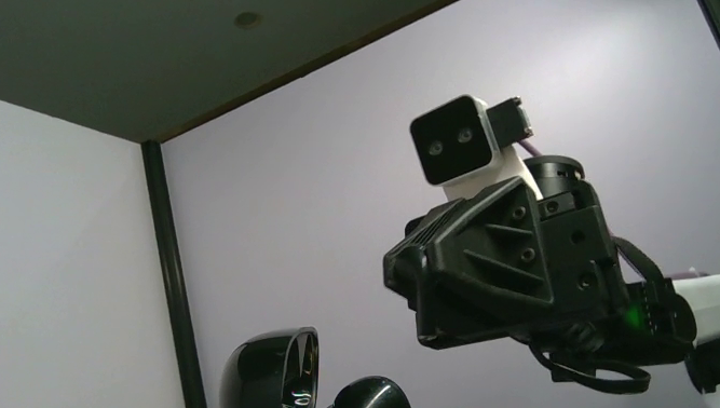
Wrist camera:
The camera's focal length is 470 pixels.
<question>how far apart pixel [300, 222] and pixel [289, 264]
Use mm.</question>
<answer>About 81 mm, straight-line.</answer>
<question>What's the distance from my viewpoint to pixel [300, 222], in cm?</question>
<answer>About 87.8 cm.</answer>
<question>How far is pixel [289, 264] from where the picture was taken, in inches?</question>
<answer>34.4 in.</answer>
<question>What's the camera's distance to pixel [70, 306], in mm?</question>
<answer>746 mm from the camera.</answer>
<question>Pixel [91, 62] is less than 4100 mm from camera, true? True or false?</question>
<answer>true</answer>
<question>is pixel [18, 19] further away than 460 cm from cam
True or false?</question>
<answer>false</answer>
